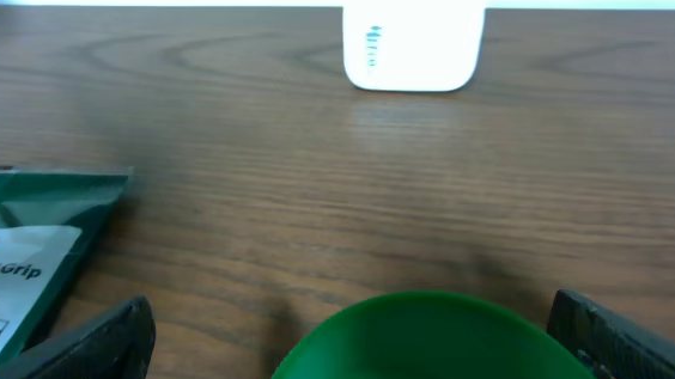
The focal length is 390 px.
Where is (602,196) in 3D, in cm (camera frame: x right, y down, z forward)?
(14.1, 0.4, 20.2)

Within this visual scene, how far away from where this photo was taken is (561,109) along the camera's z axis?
25.6 cm

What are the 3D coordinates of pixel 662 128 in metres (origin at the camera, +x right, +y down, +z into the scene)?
(0.204, -0.038, 0.237)

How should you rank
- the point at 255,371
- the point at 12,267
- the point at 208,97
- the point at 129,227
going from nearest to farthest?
the point at 255,371 < the point at 12,267 < the point at 129,227 < the point at 208,97

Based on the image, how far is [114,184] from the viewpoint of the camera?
0.216 m

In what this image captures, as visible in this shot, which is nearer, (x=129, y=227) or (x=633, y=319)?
(x=633, y=319)

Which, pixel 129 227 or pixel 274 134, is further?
pixel 274 134

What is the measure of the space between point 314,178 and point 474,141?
0.334 feet

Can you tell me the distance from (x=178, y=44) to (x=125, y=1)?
136 millimetres

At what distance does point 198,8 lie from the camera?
41.0 cm

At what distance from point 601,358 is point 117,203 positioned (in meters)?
0.228

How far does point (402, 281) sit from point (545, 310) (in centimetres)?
6.0

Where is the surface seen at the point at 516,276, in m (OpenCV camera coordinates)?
(0.081, 0.039, 0.173)

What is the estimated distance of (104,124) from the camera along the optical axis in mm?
272

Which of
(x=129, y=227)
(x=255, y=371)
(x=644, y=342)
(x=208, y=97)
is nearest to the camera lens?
(x=644, y=342)

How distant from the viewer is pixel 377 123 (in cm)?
25.6

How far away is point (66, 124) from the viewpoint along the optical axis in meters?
0.276

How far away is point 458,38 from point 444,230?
5.09 inches

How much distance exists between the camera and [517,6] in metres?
0.367

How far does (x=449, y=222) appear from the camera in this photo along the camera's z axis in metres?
0.196

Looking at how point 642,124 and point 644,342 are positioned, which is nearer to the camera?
point 644,342

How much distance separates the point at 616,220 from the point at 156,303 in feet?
0.739

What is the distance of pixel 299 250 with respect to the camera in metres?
0.190
